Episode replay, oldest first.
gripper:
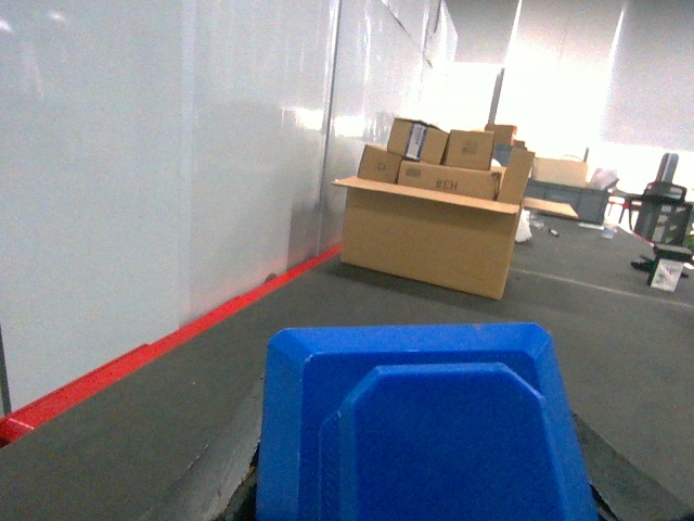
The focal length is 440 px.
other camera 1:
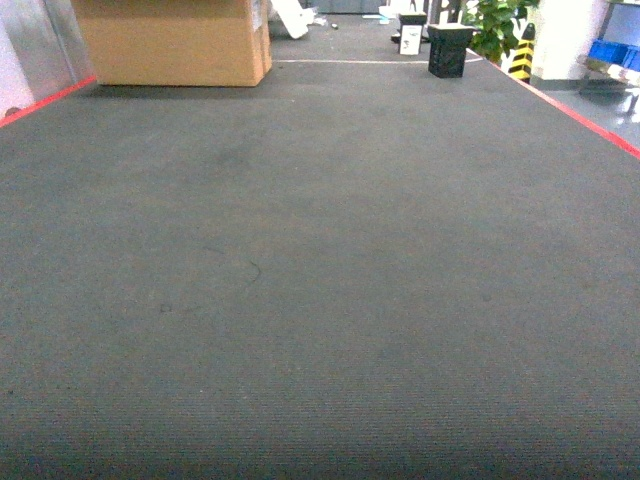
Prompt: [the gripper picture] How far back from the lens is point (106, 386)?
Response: 600 millimeters

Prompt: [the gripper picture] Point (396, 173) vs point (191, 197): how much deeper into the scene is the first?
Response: 447 millimeters

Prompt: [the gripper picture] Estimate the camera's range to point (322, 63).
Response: 1139 millimeters

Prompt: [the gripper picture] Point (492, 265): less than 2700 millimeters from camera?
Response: yes

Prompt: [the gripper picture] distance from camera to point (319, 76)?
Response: 1138 millimeters

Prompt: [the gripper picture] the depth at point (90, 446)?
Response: 491 millimeters

